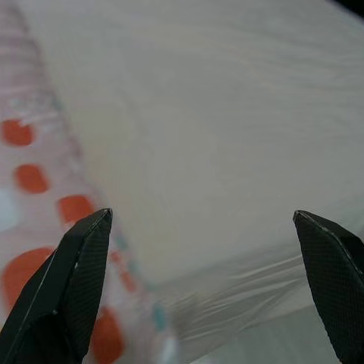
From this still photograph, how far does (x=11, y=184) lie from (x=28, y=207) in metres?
0.02

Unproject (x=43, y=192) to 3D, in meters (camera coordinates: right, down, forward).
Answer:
(-0.080, 0.006, 0.177)

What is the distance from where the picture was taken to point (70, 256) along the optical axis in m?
0.08

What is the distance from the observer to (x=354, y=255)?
8.1 cm

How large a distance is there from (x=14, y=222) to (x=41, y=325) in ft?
0.35

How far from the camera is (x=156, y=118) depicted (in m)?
0.43

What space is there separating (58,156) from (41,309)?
0.502ft

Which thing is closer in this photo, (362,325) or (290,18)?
(362,325)

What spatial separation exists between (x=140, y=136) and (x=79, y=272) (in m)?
0.33

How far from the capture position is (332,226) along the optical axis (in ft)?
0.32

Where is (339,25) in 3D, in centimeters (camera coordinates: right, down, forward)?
(42.9, -42.6, 83.4)

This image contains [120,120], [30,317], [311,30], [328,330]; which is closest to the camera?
[30,317]

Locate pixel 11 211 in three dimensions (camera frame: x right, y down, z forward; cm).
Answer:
(-9.0, 1.6, 16.1)

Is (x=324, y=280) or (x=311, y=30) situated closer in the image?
(x=324, y=280)

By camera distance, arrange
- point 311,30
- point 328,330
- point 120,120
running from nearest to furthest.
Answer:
point 328,330
point 120,120
point 311,30

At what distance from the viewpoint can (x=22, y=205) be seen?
0.546 feet

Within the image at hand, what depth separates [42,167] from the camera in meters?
0.19

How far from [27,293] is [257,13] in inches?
35.79

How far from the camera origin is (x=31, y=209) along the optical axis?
0.549ft

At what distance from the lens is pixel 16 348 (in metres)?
0.06

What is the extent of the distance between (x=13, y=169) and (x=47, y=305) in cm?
13.3

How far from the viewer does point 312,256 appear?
0.334ft
